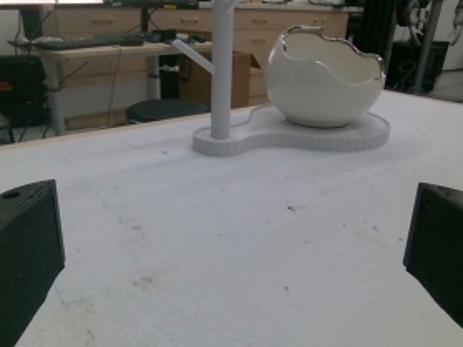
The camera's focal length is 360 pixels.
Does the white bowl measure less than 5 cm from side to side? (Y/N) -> N
